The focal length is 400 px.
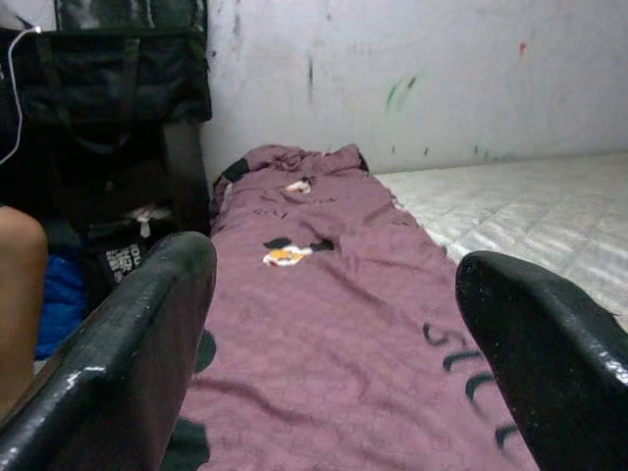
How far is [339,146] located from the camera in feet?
4.661

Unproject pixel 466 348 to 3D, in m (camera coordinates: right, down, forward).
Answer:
(0.145, 0.112, 0.383)

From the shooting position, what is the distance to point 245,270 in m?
0.650

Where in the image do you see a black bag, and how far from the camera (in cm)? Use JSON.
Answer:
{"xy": [109, 88], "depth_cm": 91.7}

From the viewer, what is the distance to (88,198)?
40.30 inches

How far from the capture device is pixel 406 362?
14.84 inches

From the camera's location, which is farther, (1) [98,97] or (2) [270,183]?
(2) [270,183]

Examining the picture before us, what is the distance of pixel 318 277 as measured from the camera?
0.595 metres

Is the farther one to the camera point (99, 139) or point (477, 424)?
point (99, 139)

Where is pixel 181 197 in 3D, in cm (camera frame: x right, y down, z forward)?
(-38.0, -10.0, 111.0)

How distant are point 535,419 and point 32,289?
934 millimetres

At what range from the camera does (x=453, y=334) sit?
40.8cm

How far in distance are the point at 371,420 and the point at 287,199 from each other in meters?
0.739

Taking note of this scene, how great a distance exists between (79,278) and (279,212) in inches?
25.96

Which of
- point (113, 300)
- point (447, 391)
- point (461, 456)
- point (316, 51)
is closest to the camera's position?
point (113, 300)

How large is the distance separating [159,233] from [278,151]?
47.8 cm

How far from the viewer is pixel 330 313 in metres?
0.488

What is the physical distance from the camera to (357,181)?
114.4cm
